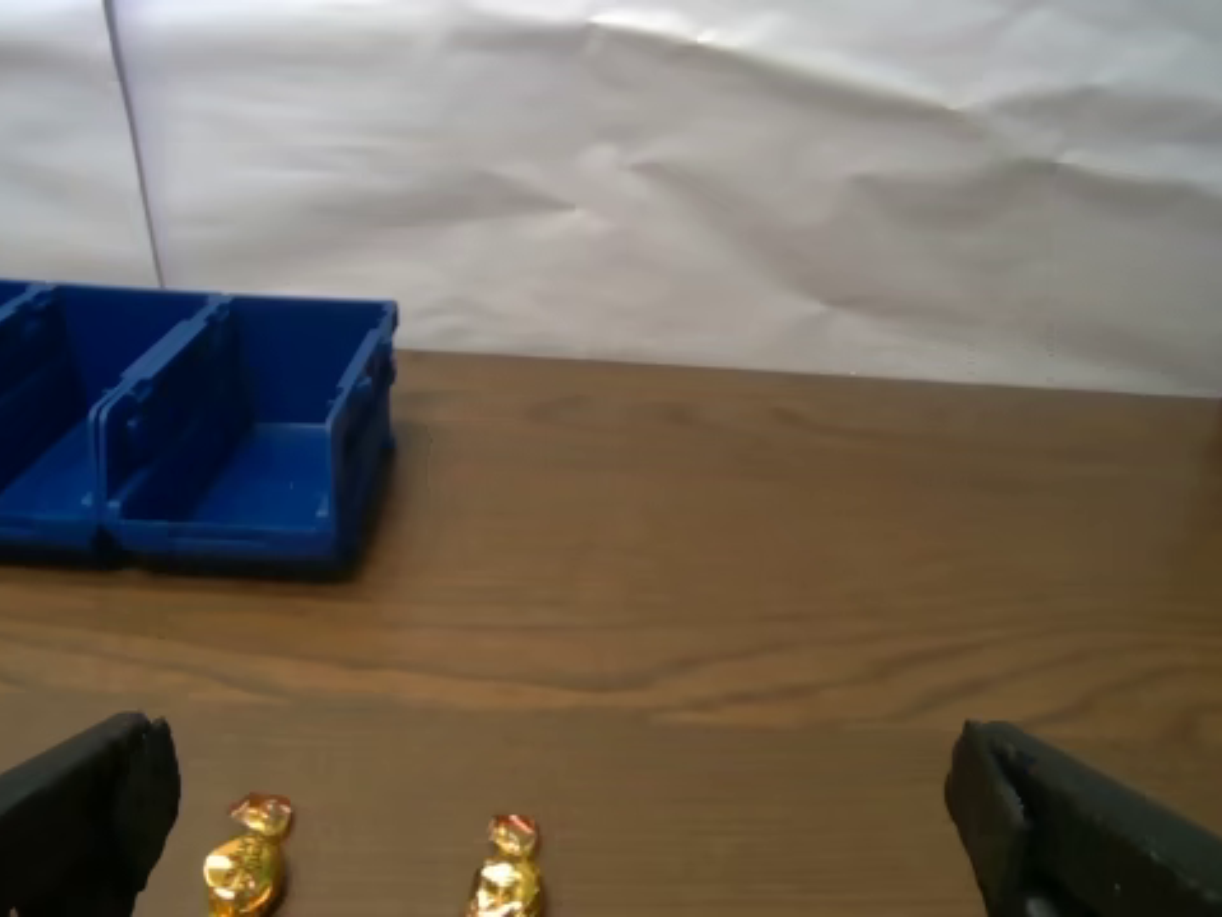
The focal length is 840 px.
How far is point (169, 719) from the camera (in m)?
0.30
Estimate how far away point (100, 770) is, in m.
0.08
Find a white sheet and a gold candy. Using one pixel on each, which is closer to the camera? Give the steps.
White sheet: at (940, 189), depth ≈ 55.5 cm
Gold candy: at (245, 867), depth ≈ 24.2 cm
Compare the depths: 24.2 < 55.5
Closer: gold candy
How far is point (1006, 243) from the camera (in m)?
0.57
